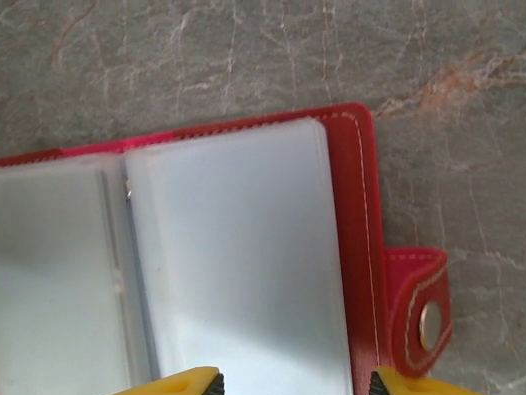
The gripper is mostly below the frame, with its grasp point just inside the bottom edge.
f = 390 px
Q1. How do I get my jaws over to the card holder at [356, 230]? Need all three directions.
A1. 0.016 m right, 0.027 m up and 0.029 m forward to get there.

